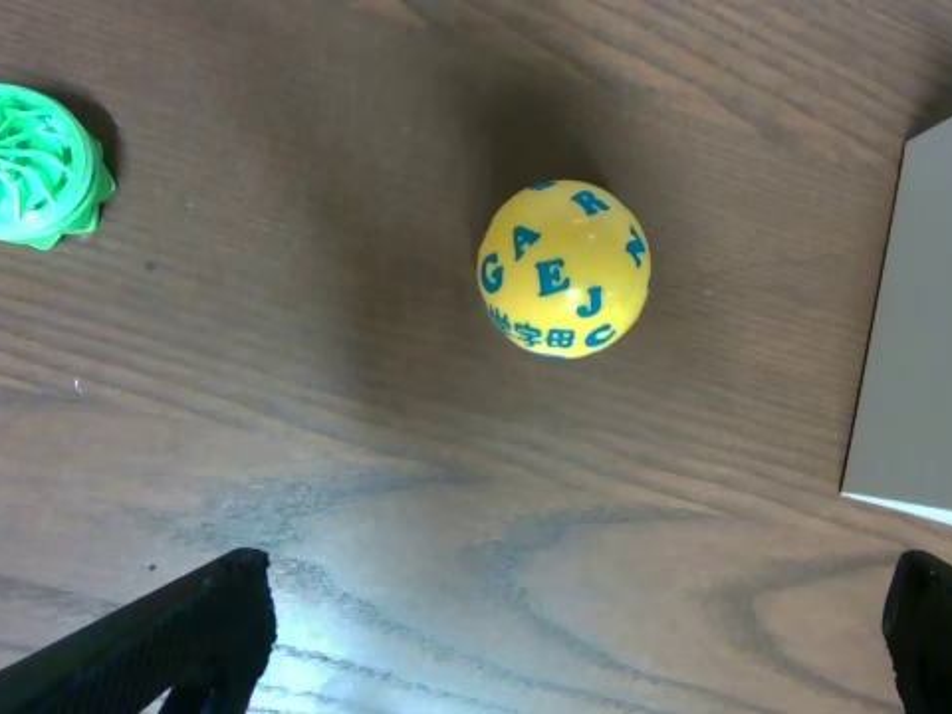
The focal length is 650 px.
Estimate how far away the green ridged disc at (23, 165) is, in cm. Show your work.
True span ~ 5.2 cm
Edge pixels: (23, 88), (23, 244)
Span in the image = 244 - 88 = 156 px
Distance = focal length * true span / span in the image = 650 * 5.2 / 156 = 21.7 cm
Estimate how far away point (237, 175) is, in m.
0.25
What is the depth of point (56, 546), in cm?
22.6
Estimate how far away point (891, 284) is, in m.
0.31
